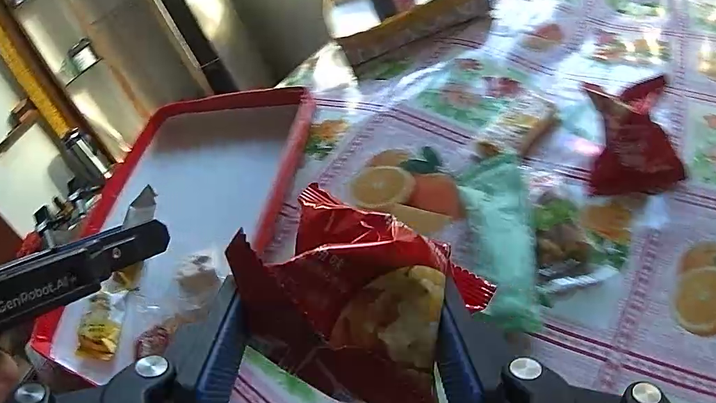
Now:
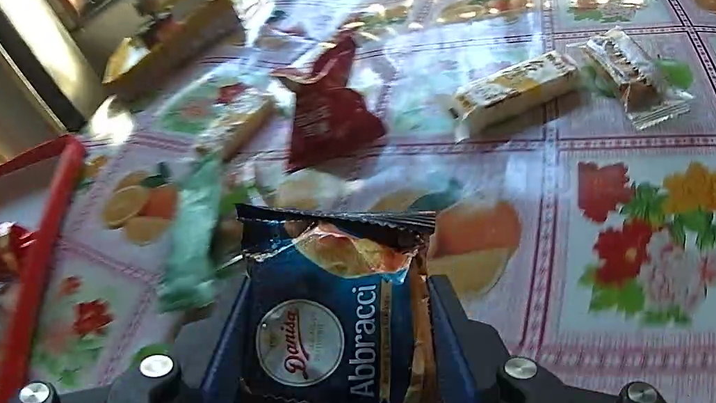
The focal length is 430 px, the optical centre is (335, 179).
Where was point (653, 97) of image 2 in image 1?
out of view
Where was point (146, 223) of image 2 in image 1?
[417, 214]
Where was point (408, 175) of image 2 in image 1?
[710, 228]
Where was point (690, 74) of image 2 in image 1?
out of view
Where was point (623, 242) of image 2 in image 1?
out of view
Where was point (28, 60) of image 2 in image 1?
out of view
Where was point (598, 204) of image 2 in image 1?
out of view
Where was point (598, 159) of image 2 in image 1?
out of view
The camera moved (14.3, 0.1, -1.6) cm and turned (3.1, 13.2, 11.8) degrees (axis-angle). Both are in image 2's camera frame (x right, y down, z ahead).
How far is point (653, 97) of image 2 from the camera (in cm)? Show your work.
Same point in image 1: out of view, so can't triangulate
Estimated depth: about 20.0 cm
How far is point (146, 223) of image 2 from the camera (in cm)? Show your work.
Same point in image 1: (417, 214)
Lens distortion: too large to triangulate
Estimated depth: about 31.6 cm
